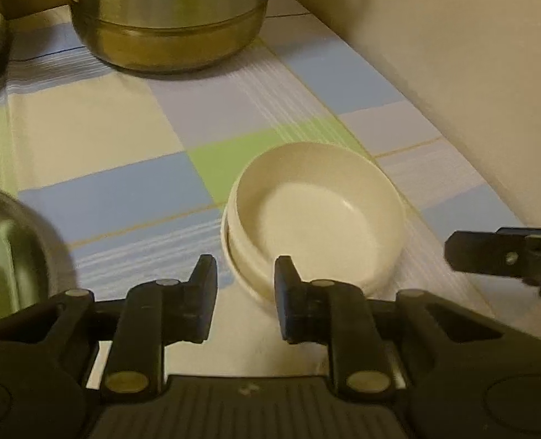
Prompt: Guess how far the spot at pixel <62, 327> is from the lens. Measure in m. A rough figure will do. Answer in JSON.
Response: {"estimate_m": 0.08}

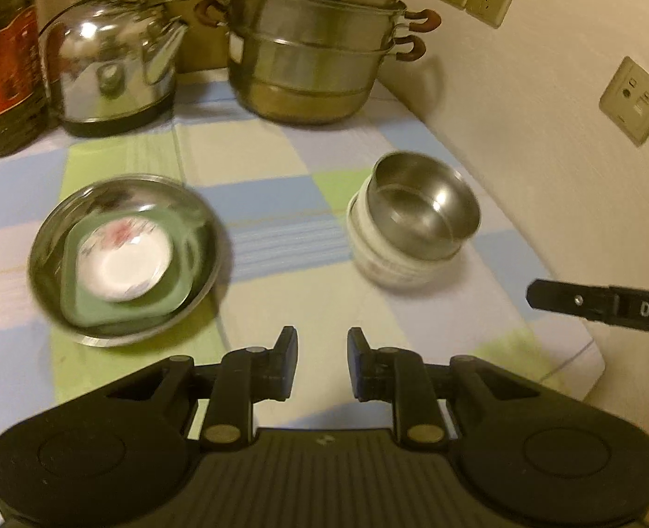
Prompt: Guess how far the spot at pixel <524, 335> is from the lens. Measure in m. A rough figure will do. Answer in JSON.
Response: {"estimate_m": 0.38}

